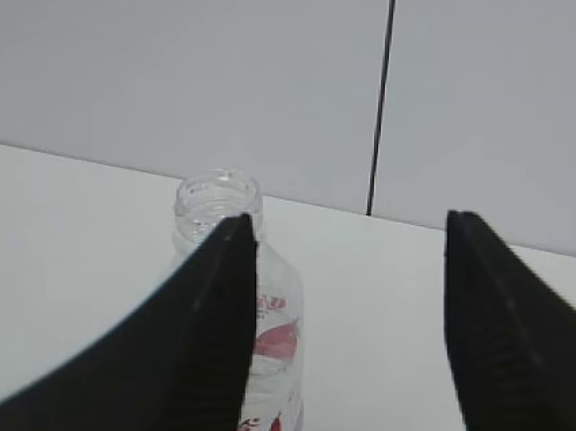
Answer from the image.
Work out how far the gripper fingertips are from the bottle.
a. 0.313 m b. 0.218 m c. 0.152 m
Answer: c
